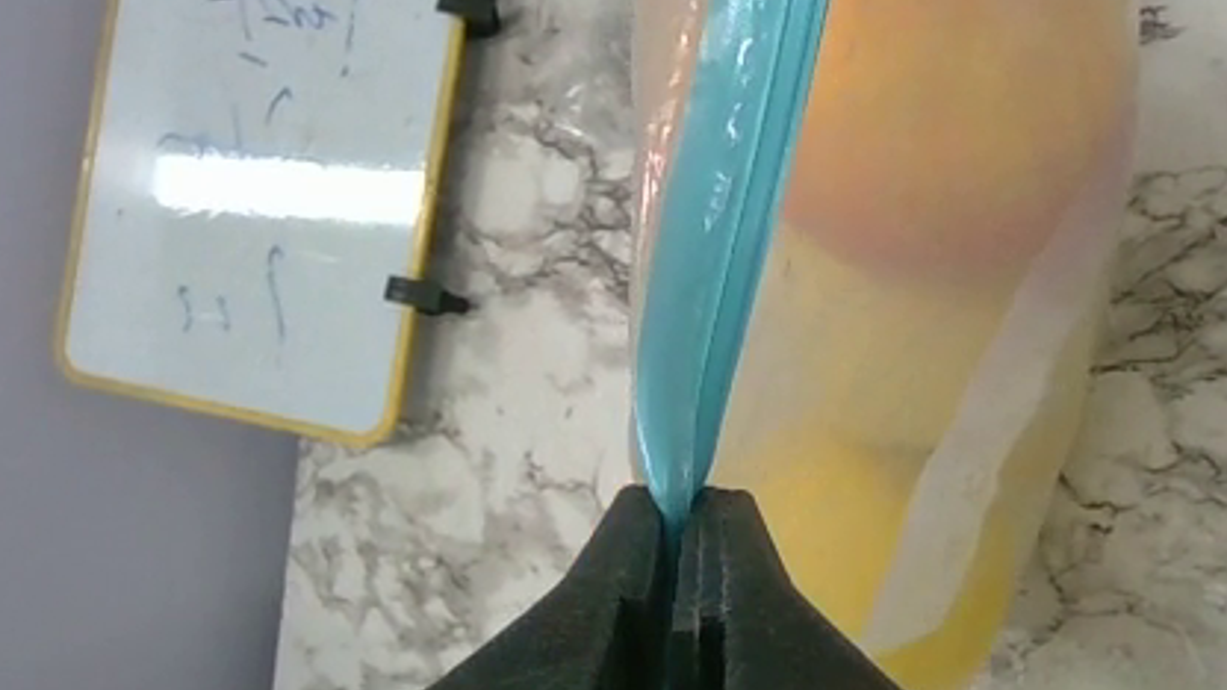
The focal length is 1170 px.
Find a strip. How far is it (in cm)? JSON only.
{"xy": [744, 154], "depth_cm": 13.1}
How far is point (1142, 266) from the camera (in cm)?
33.9
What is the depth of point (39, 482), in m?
0.655
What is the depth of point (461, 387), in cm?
59.5
